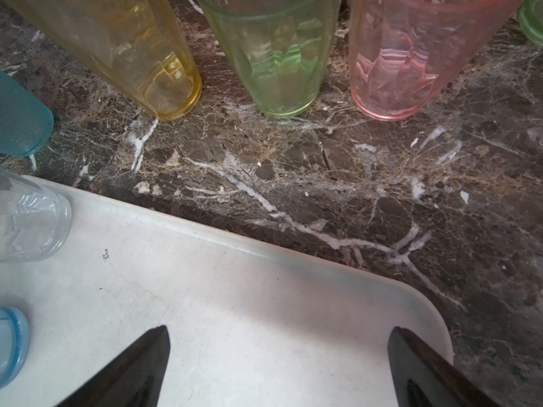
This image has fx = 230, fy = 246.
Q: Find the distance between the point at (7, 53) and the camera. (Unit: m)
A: about 0.286 m
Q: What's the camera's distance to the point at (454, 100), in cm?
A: about 17.6 cm
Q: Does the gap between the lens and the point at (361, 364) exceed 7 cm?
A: yes
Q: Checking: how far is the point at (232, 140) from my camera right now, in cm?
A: about 20.2 cm
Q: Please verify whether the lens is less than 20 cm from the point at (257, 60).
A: yes
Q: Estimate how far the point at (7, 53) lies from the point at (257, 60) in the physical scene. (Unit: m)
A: about 0.351 m
